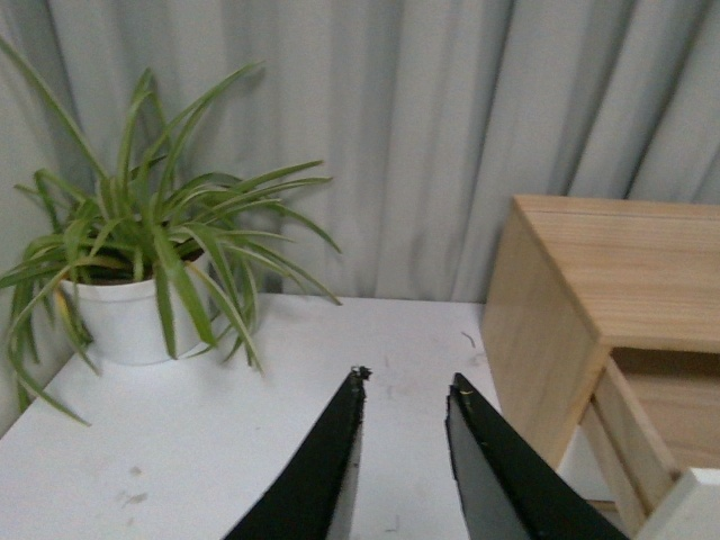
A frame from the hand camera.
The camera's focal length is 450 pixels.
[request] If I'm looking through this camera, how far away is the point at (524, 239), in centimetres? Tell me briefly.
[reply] About 46.9 cm from the camera.
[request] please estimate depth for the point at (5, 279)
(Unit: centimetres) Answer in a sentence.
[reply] The camera is 43.3 cm from the point at (5, 279).
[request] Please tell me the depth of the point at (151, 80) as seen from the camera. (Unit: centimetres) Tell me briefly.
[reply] About 53.6 cm from the camera.
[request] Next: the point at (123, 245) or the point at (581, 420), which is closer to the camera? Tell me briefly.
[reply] Going with the point at (581, 420).
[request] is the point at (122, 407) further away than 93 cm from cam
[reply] No
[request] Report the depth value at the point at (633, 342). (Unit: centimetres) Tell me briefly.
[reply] Looks like 30.9 cm.
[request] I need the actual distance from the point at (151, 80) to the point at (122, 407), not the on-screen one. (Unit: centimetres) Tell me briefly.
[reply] 38.4 cm
